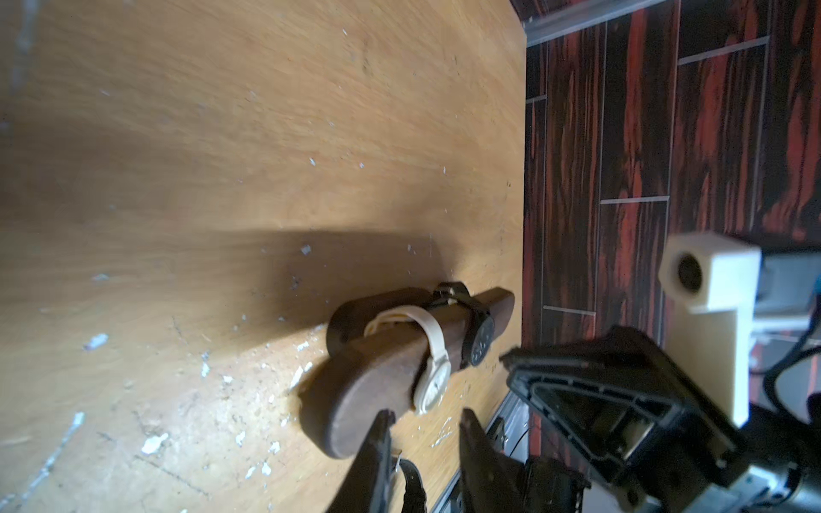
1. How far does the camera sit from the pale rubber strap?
7.0 in
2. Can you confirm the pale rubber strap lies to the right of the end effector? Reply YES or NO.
NO
